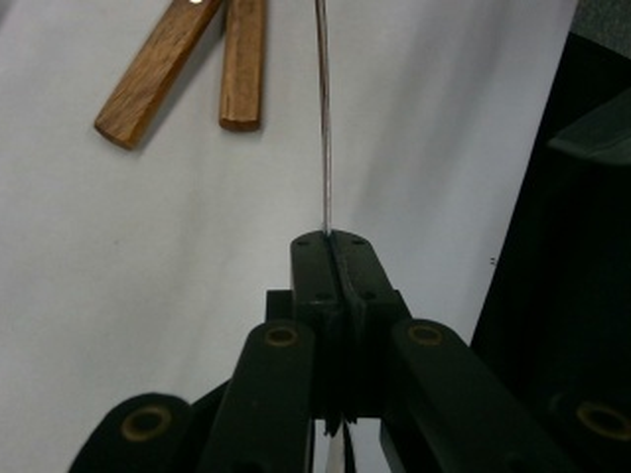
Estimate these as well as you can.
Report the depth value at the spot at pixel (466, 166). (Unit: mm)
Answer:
Approx. 183 mm.
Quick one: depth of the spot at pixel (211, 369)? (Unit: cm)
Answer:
Approx. 15.6 cm.
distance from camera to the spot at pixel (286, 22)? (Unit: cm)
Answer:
Approx. 17.7 cm.
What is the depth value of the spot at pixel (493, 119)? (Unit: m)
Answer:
Approx. 0.188 m.
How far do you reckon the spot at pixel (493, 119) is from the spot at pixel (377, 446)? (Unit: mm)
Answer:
Approx. 143 mm.
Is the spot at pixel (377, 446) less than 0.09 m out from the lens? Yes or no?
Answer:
No.
